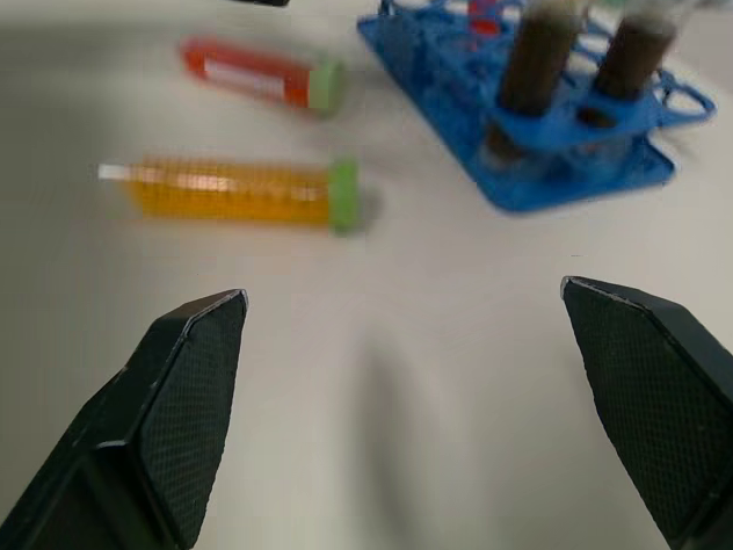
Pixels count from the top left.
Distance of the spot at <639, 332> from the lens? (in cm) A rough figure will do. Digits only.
7
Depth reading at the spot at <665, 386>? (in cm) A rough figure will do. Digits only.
7
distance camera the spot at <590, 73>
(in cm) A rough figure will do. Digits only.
26
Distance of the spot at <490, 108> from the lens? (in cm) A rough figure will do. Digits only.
23
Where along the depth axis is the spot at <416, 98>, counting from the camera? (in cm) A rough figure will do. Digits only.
30
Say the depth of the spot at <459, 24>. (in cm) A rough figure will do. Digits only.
31
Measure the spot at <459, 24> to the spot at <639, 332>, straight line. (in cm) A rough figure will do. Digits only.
30
